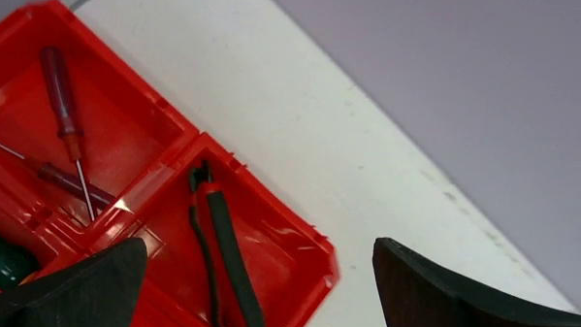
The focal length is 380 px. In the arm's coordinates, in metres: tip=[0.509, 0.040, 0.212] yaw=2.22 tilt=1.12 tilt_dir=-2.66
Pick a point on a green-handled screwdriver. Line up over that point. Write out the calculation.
Green-handled screwdriver: at (4, 262)
Going straight down, the gripper lands at: (195, 266)
Gap right in the picture ≈ -0.140 m
Gap up in the picture ≈ -0.001 m
Picture right, in the arm's axes = (cos(yaw), sin(yaw)) = (cos(2.22), sin(2.22)) = (-0.605, 0.797)
Picture up, in the arm's axes = (-sin(yaw), cos(yaw)) = (-0.797, -0.605)
Move = gap right × picture right + gap up × picture up = -0.140 × (-0.605, 0.797) + (-0.001) × (-0.797, -0.605) = (0.085, -0.111) m
Target = tip + move = (0.509, 0.040) + (0.085, -0.111) = (0.594, -0.071) m
Length of the move = √(0.085² + (-0.111)²) = 0.140 m
Lined up to begin with (within 0.02 m)? 0.140 ≥ 0.02, so no
